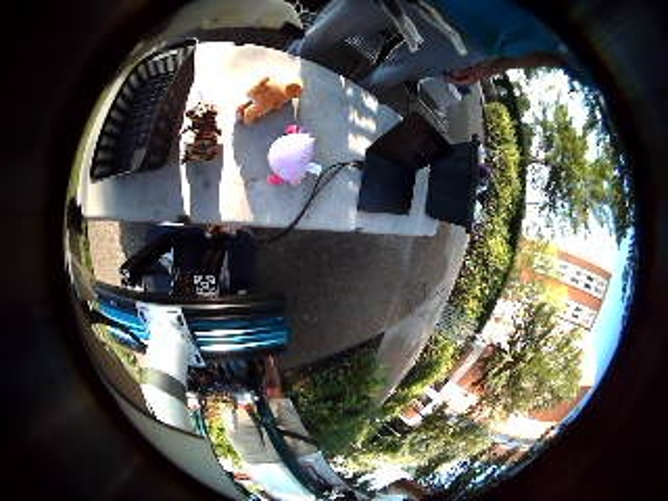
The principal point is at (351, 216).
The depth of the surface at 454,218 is 72.2 cm.
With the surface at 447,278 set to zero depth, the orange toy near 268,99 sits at -263.2 cm.
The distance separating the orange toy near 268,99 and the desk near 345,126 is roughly 28.9 cm.
